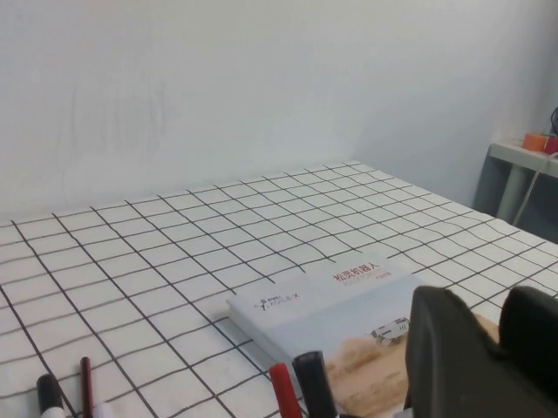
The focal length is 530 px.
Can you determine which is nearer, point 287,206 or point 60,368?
point 60,368

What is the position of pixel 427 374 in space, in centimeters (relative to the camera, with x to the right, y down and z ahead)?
(2.7, 2.8, 9.4)

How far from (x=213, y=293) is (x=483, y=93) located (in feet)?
2.990

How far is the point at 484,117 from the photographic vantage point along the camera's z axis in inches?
48.68

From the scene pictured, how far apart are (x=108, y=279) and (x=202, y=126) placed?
0.305 meters

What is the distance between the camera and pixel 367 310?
1.684 ft

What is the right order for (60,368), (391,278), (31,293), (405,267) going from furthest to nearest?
(405,267) > (391,278) > (31,293) > (60,368)

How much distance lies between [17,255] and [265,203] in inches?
13.29

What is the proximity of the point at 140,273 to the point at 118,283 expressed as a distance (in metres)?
0.029

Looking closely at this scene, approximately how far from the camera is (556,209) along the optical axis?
1379mm

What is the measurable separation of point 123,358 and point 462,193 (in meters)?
1.069

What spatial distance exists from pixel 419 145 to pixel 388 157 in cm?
9.6

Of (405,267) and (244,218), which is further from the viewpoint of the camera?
(244,218)

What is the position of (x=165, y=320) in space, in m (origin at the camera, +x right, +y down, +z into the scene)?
(-0.101, 0.098, 0.494)

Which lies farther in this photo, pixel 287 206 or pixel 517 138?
pixel 517 138

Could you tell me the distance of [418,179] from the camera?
1.173 m

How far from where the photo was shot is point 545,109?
140.7 cm

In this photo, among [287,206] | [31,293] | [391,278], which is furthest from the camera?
[287,206]

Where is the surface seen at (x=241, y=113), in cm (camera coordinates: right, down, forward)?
(-5.0, -15.6, 80.5)

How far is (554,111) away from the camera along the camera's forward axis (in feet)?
4.702

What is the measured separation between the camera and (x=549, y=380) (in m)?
0.098

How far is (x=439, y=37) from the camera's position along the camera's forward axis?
1.022 metres

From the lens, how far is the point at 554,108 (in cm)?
143.9
